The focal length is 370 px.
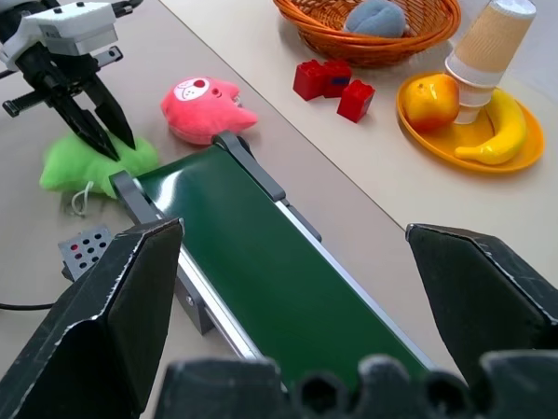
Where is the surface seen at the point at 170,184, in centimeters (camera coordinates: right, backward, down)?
(-8.7, -29.8, -2.0)

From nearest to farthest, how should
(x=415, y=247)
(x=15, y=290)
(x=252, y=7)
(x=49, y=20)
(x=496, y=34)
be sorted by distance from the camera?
(x=415, y=247)
(x=49, y=20)
(x=15, y=290)
(x=496, y=34)
(x=252, y=7)

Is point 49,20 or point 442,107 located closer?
point 49,20

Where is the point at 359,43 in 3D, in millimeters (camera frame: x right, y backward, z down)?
(104, -479, -215)

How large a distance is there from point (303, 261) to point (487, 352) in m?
0.202

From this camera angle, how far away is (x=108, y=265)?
0.068 metres

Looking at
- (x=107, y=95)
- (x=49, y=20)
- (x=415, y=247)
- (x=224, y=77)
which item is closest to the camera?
(x=415, y=247)

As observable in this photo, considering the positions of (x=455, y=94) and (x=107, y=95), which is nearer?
(x=107, y=95)

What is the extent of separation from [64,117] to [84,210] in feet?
0.277

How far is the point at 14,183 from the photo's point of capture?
35.0 cm

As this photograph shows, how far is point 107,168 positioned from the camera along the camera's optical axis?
0.323m

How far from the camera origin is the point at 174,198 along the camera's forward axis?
0.950 ft

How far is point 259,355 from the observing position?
0.225 metres

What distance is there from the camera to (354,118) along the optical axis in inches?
18.70

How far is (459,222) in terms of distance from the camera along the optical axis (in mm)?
401

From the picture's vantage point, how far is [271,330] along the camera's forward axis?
0.774 ft

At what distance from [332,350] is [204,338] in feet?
0.356

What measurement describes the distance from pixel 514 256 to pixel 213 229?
0.742 ft

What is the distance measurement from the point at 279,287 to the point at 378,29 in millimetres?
426

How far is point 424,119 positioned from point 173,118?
29.2cm

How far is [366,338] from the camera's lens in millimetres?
243

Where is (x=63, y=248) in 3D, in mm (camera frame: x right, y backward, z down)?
(-168, -283, 31)
